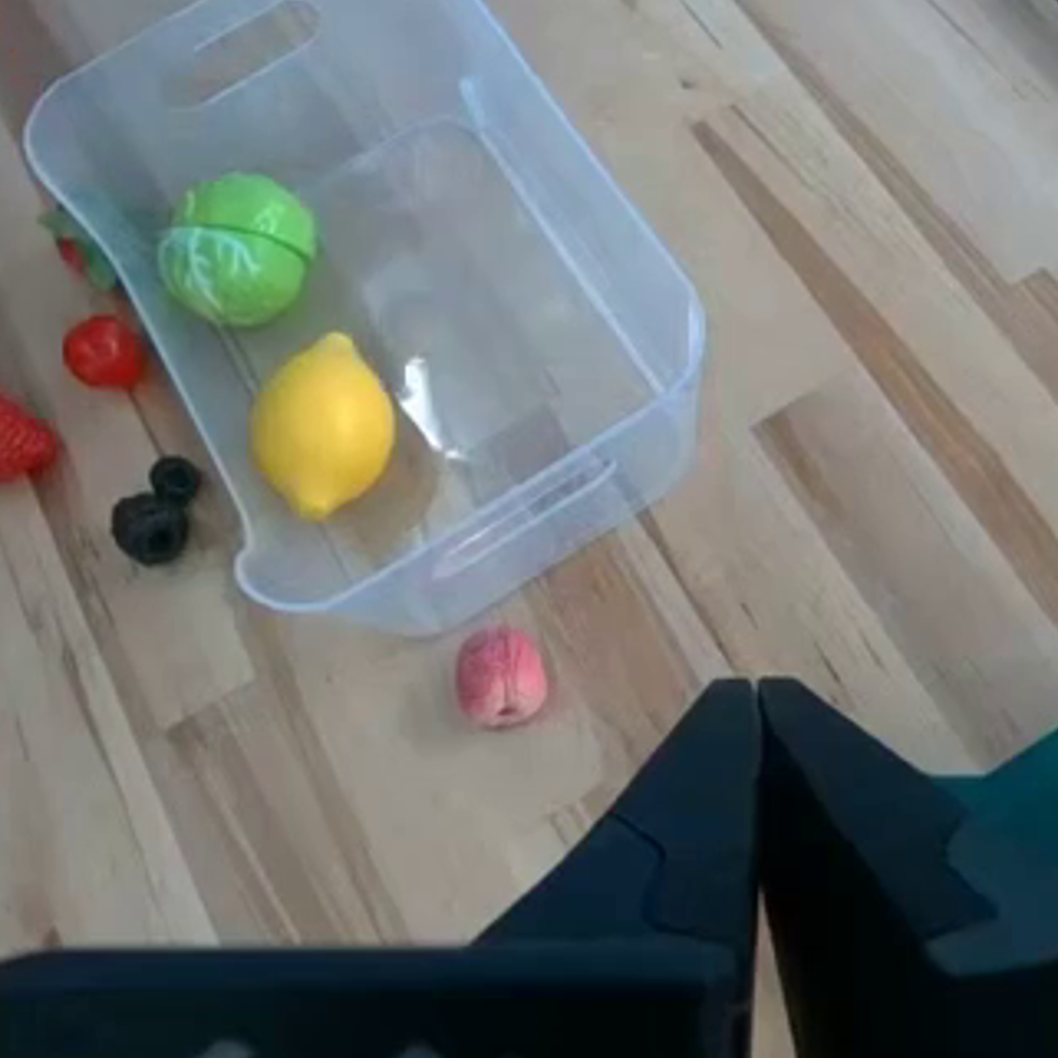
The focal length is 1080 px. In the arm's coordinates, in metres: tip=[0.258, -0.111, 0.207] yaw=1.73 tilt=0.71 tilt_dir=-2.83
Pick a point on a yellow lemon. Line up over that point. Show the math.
Yellow lemon: at (321, 430)
Going straight down, the gripper lands at: (784, 852)
Offset right in the picture ≈ -0.140 m
Offset up in the picture ≈ 0.126 m
Picture right, in the arm's axes = (cos(yaw), sin(yaw)) = (cos(1.73), sin(1.73)) = (-0.159, 0.987)
Picture up, in the arm's axes = (-sin(yaw), cos(yaw)) = (-0.987, -0.159)
Move = offset right * picture right + offset up * picture up = -0.140 * (-0.159, 0.987) + 0.126 * (-0.987, -0.159) = (-0.102, -0.158) m
Target = tip + move = (0.258, -0.111) + (-0.102, -0.158) = (0.156, -0.269) m
Distance to move = sqrt((-0.102)^2 + (-0.158)^2) = 0.188 m
Already lined up (within 0.02 m)? 0.188 >= 0.02, so no
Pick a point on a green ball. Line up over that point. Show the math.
Green ball: at (235, 248)
Going straight down, the gripper lands at: (784, 852)
Offset right in the picture ≈ -0.178 m
Offset up in the picture ≈ 0.194 m
Picture right, in the arm's axes = (cos(yaw), sin(yaw)) = (cos(1.73), sin(1.73)) = (-0.159, 0.987)
Picture up, in the arm's axes = (-sin(yaw), cos(yaw)) = (-0.987, -0.159)
Move = offset right * picture right + offset up * picture up = -0.178 * (-0.159, 0.987) + 0.194 * (-0.987, -0.159) = (-0.163, -0.207) m
Target = tip + move = (0.258, -0.111) + (-0.163, -0.207) = (0.095, -0.318) m
Distance to move = sqrt((-0.163)^2 + (-0.207)^2) = 0.263 m
Already lined up (within 0.02 m)? 0.263 >= 0.02, so no
